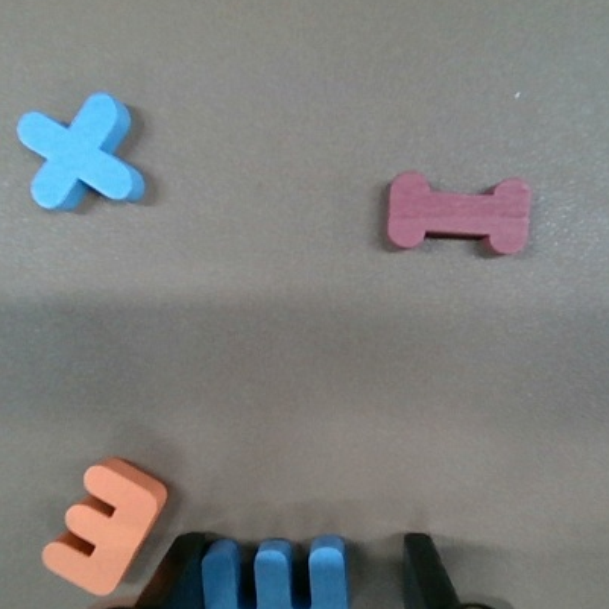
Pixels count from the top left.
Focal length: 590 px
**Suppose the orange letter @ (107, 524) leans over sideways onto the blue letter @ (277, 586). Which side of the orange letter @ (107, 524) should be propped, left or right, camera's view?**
Right.

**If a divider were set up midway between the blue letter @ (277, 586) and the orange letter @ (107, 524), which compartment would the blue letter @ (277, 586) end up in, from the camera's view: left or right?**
Right.

